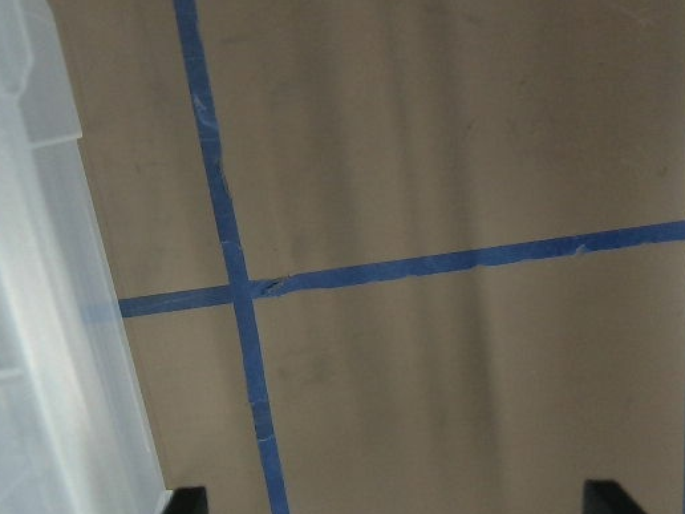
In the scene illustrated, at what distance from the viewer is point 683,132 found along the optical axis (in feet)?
0.991

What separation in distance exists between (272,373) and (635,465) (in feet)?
0.702

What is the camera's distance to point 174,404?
1.073 feet

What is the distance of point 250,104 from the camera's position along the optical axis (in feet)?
0.957

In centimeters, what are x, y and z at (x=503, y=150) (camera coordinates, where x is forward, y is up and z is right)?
(30.1, 5.2, 7.9)

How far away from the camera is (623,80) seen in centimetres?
29.5

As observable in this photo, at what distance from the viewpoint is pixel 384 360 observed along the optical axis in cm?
32.6

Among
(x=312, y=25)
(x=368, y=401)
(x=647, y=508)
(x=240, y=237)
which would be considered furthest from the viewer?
(x=647, y=508)

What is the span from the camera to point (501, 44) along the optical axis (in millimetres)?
289

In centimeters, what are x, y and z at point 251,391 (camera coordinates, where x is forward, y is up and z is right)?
(32.7, -7.2, -4.9)

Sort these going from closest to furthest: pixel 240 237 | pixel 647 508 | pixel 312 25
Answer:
pixel 312 25
pixel 240 237
pixel 647 508

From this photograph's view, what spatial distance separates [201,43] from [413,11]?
0.323 feet

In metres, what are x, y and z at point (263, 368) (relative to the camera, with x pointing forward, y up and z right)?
(0.324, -0.059, -0.042)

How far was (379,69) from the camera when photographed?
0.290 meters

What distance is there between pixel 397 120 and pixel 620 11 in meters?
0.115

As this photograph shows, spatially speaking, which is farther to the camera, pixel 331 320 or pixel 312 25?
pixel 331 320

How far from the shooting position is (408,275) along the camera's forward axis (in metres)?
0.315

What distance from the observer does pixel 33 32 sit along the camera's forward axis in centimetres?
28.0

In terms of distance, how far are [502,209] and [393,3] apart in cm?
11.1

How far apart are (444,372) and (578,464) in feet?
0.324

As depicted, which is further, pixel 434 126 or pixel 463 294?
pixel 463 294

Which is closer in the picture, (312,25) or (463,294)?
(312,25)

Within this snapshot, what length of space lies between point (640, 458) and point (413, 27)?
268 mm
